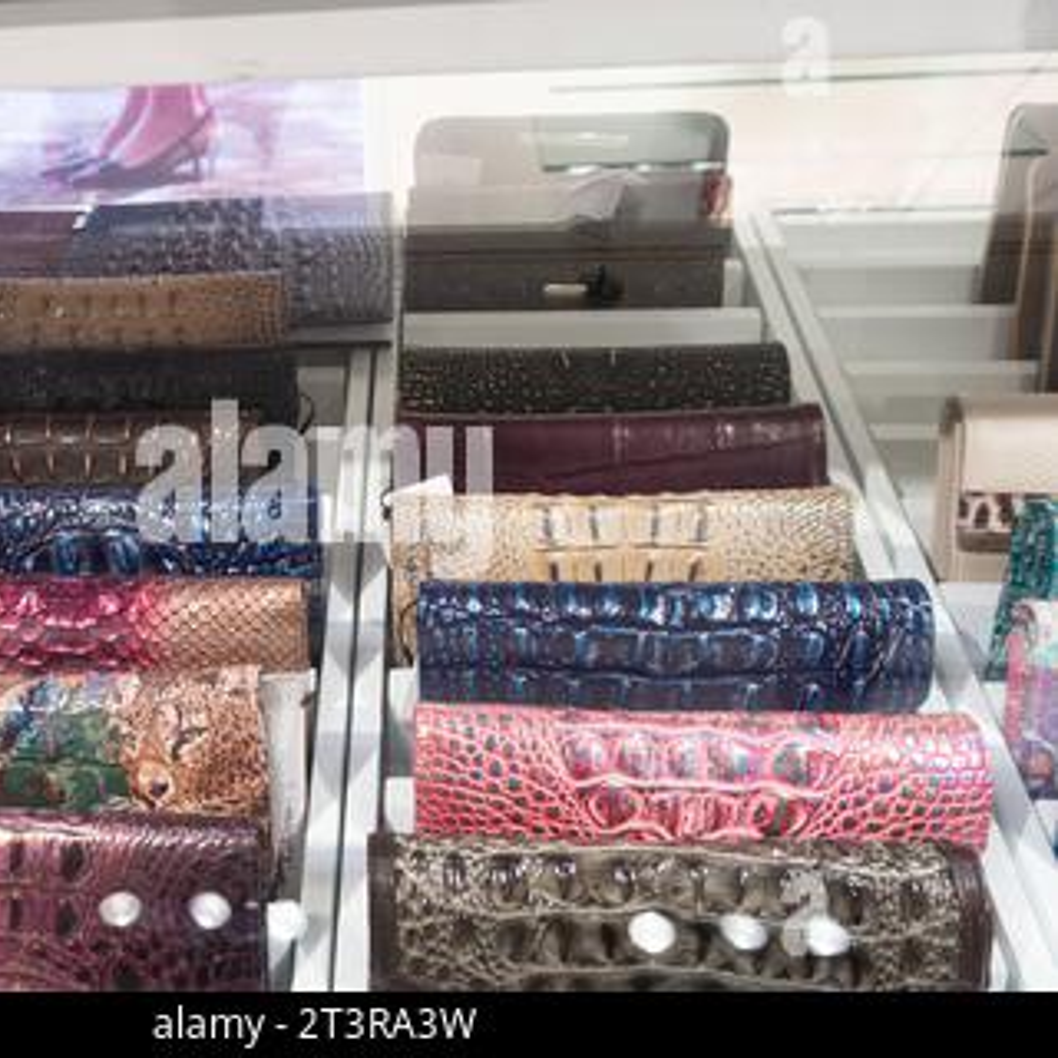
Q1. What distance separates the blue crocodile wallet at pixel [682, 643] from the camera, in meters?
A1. 0.85 m.

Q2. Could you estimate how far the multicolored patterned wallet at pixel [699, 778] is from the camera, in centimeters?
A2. 81 cm.

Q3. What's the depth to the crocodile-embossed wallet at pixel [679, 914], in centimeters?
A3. 77 cm.

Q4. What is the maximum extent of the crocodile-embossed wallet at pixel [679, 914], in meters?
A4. 0.20 m.

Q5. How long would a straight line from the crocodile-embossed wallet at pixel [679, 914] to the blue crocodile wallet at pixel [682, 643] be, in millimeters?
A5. 119 mm.

